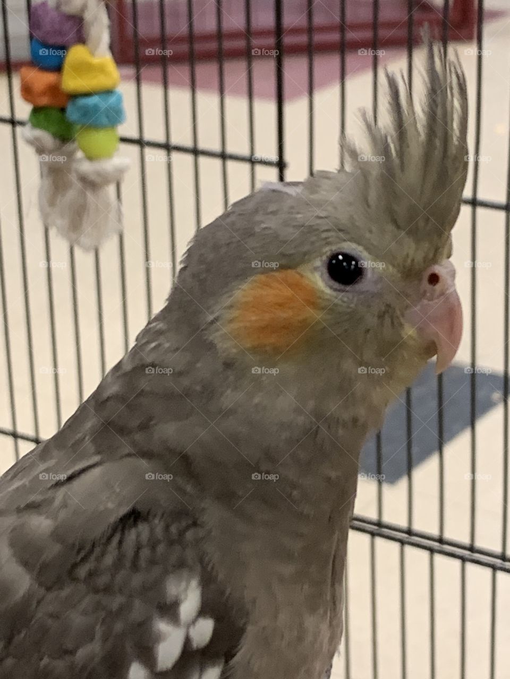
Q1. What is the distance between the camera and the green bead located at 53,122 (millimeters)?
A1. It's about 392 mm away.

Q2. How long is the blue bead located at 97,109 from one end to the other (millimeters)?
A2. About 14 mm, I think.

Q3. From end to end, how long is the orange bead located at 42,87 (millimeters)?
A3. Estimated 14 mm.

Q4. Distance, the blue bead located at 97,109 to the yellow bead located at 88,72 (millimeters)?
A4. I'd say 9 mm.

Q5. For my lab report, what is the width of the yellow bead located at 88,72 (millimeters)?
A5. About 14 mm, judging by the image.

